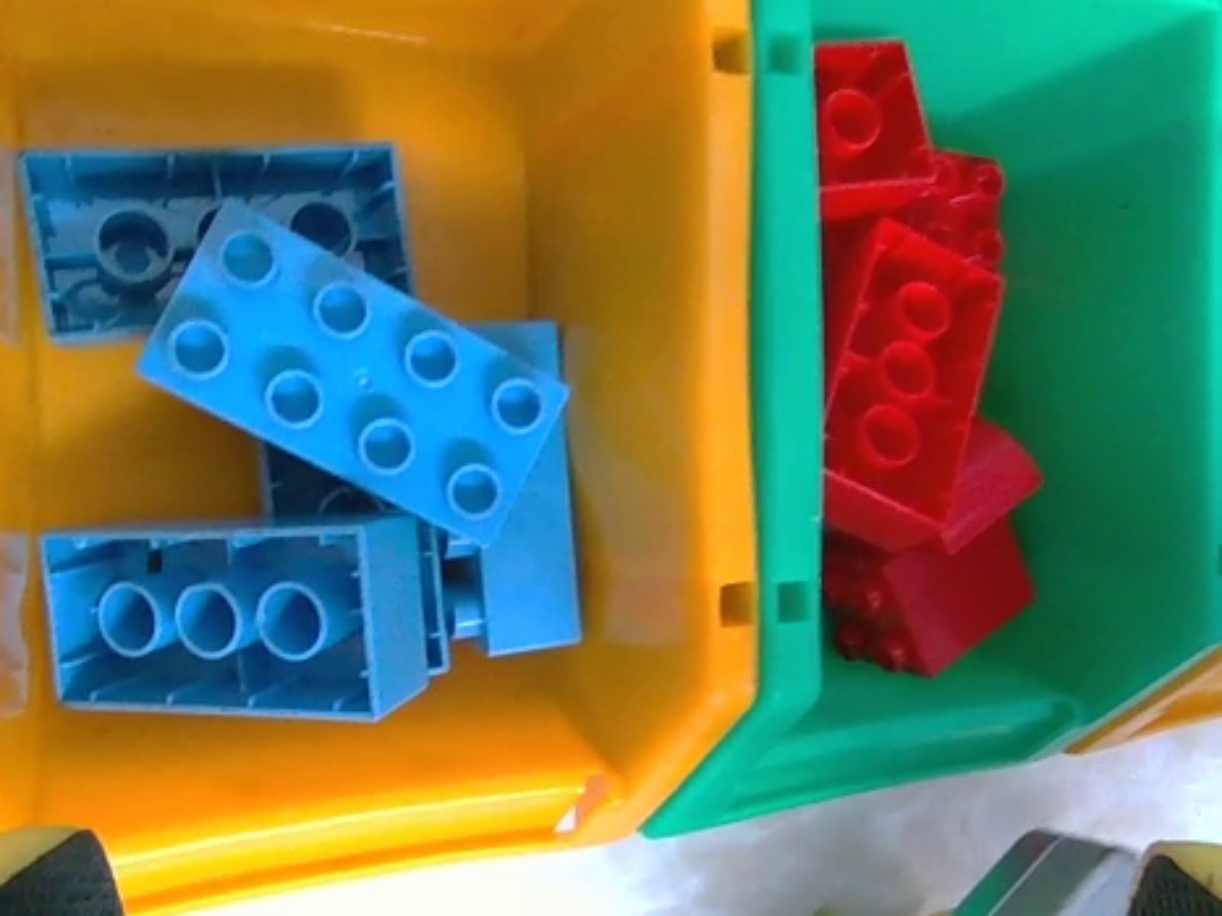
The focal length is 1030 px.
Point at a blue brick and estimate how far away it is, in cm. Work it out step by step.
Pixel: (296, 618)
Endpoints: (49, 633), (423, 615)
Size in the image = √((423 − 49)² + (633 − 615)²) = 374 px
True size ≈ 6.7 cm
Distance = focal length × true size ÷ size in the image = 1030 × 6.7 ÷ 374 = 18.5 cm
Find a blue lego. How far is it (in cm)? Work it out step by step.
Pixel: (278, 338)
Endpoints: (181, 285), (526, 473)
Size in the image = √((526 − 181)² + (473 − 285)²) = 393 px
True size ≈ 6.2 cm
Distance = focal length × true size ÷ size in the image = 1030 × 6.2 ÷ 393 = 16.2 cm
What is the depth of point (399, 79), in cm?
21.4
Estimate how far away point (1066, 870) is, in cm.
17.5
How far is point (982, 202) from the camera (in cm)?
25.7
